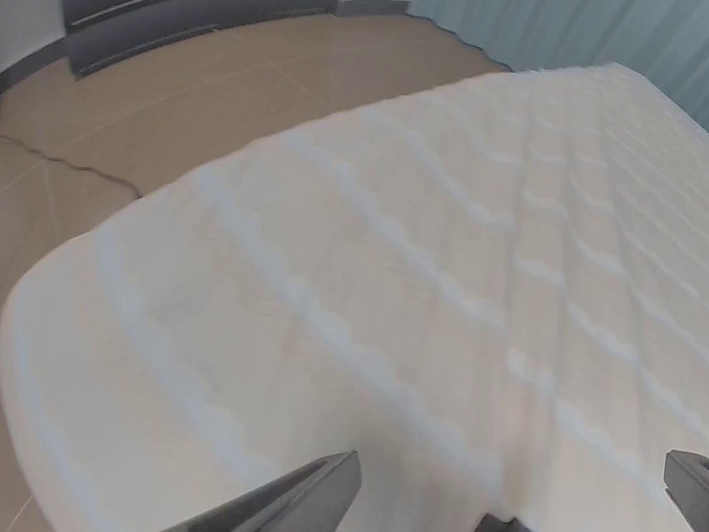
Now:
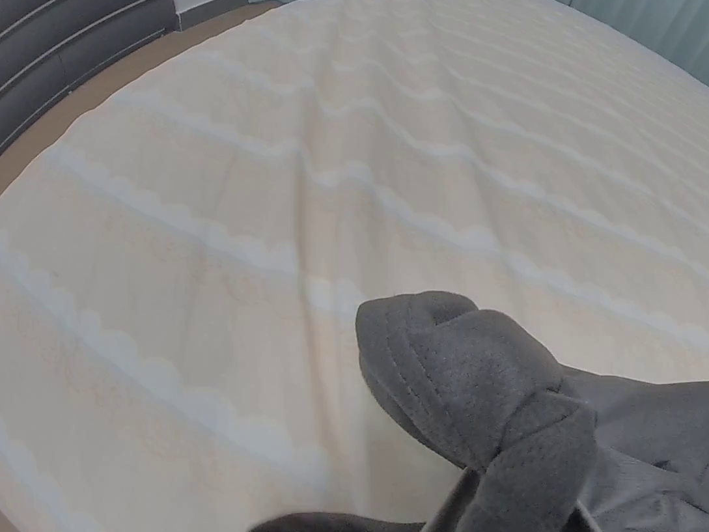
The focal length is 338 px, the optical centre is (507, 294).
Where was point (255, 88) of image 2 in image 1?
[452, 200]
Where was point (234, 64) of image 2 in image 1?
[429, 152]
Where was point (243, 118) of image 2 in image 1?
[439, 241]
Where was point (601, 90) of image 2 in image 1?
out of view
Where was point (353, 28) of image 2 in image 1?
[538, 138]
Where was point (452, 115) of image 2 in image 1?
[621, 293]
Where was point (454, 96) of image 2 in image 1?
[622, 264]
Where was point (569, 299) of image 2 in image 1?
[675, 515]
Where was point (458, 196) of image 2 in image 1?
[619, 400]
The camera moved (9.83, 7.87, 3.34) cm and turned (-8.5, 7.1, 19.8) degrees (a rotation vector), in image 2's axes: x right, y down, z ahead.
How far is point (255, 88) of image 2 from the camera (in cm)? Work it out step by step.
Match in image 1: (452, 200)
Lens distortion: too large to triangulate
Depth ~ 20.2 cm
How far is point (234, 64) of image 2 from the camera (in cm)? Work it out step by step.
Match in image 1: (429, 152)
Lens distortion: too large to triangulate
Depth ~ 20.8 cm
